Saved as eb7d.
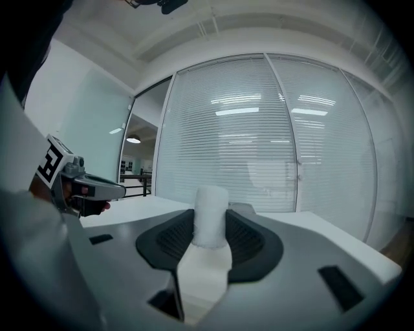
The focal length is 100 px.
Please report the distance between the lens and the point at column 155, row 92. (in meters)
1.191
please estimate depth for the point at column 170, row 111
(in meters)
0.853
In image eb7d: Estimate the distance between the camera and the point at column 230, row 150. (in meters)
0.622
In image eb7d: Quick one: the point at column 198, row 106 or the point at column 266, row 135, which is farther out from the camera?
point at column 198, row 106
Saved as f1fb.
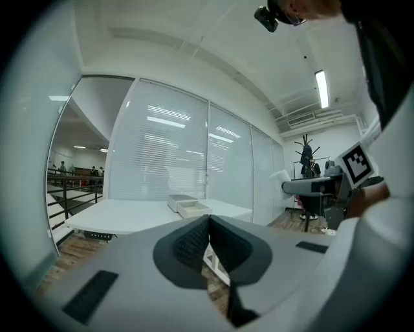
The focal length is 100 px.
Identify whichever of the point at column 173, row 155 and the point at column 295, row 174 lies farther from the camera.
point at column 295, row 174
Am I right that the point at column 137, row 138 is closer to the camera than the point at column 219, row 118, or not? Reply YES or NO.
YES.
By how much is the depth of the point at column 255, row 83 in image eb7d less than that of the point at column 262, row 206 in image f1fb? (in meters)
1.201
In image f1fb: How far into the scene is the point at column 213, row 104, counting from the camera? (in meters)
1.419
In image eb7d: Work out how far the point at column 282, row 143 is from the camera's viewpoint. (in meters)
0.515
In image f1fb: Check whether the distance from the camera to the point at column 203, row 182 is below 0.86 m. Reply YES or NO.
NO.
